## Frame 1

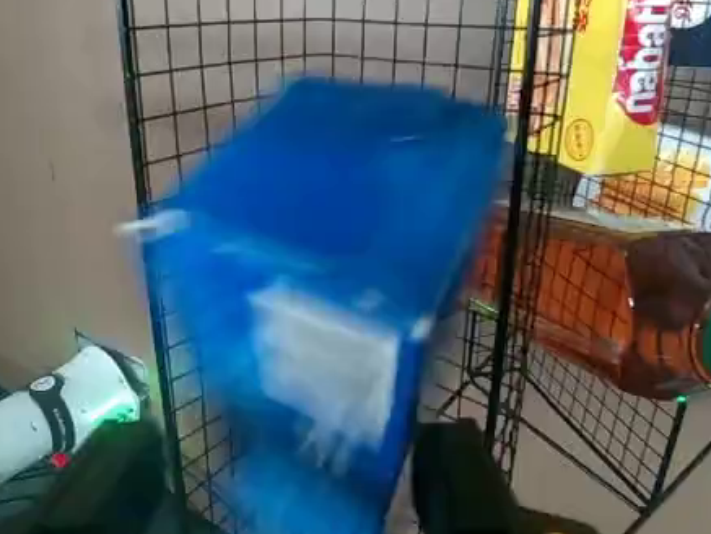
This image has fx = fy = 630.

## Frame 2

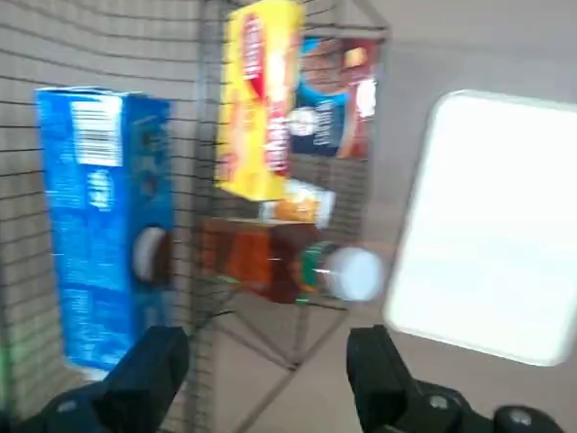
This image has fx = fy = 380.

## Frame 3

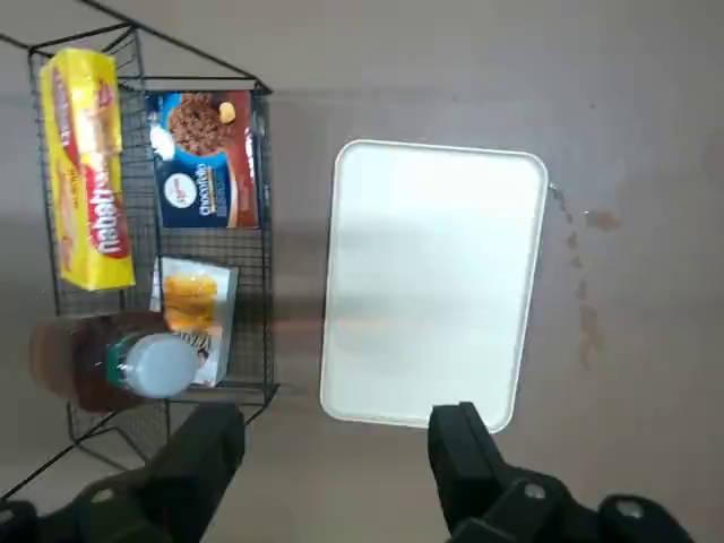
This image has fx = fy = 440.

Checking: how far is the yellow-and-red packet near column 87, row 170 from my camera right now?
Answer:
0.357m
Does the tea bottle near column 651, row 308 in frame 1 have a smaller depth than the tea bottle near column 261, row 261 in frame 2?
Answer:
yes
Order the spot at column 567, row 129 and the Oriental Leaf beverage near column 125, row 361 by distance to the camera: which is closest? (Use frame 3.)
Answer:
the Oriental Leaf beverage near column 125, row 361
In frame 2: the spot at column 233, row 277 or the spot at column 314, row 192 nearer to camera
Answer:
the spot at column 233, row 277
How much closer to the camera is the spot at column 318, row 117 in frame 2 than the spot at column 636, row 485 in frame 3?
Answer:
0.104m
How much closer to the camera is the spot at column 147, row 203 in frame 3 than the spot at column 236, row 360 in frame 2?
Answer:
0.123m
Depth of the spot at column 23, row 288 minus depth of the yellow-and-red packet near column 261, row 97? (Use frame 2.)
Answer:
0.424m
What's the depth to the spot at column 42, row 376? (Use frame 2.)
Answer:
0.846m
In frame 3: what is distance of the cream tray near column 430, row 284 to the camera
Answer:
0.583m
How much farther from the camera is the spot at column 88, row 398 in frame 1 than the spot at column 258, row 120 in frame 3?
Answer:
0.495m
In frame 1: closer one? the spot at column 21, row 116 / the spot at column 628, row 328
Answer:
the spot at column 628, row 328
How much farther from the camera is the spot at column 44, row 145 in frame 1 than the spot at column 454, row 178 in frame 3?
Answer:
0.437m
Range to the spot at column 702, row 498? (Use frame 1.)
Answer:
0.587m
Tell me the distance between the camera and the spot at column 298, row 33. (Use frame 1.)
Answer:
0.660m
